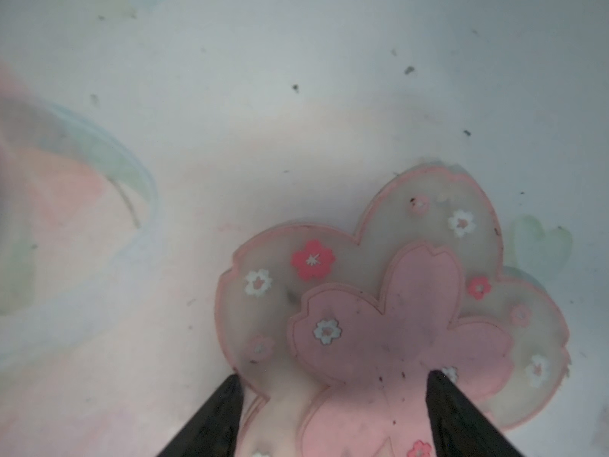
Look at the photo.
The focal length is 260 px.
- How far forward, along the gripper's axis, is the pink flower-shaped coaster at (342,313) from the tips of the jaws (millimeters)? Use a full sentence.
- The remaining forward travel before the fingers are even with the pink flower-shaped coaster at (342,313) is 16 millimeters.
